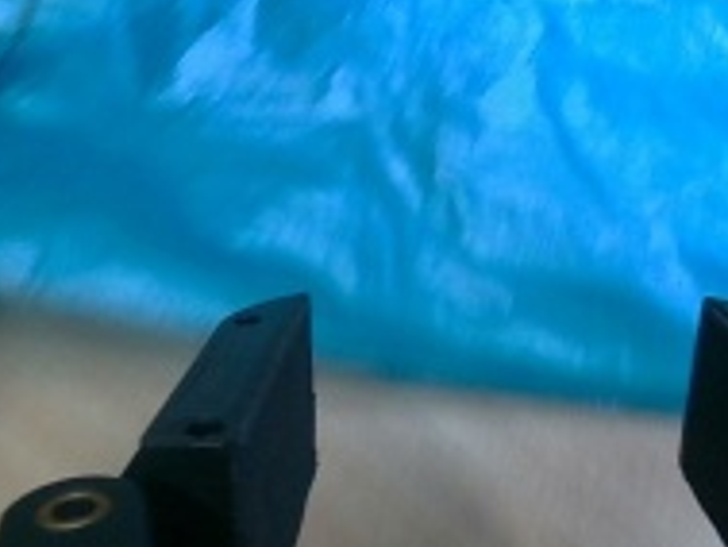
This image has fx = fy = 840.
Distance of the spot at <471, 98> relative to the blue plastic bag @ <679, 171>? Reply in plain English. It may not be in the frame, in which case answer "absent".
It's about 1.8 inches.
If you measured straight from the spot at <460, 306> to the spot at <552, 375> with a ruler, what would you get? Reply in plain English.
roughly 0.8 inches
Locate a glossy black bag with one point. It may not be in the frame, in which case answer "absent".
absent
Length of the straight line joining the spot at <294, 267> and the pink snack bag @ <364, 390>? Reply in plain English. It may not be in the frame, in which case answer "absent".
absent
